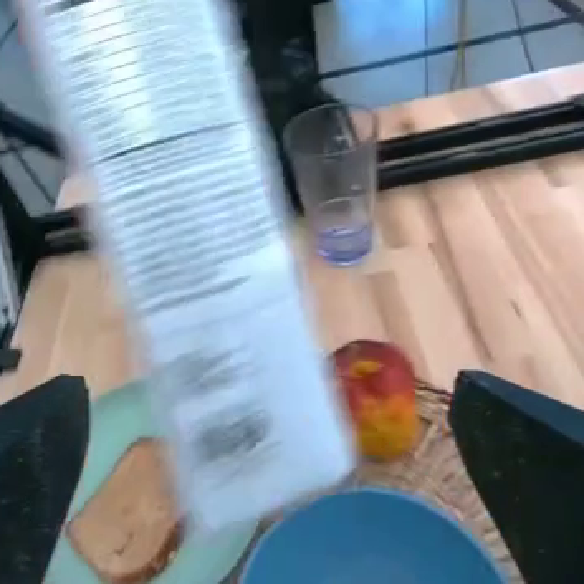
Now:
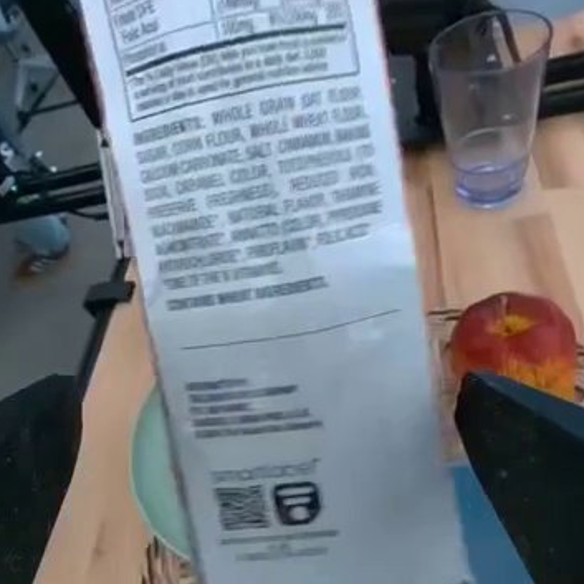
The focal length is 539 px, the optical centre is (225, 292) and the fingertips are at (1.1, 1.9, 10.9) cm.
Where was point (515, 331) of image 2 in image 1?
[366, 373]
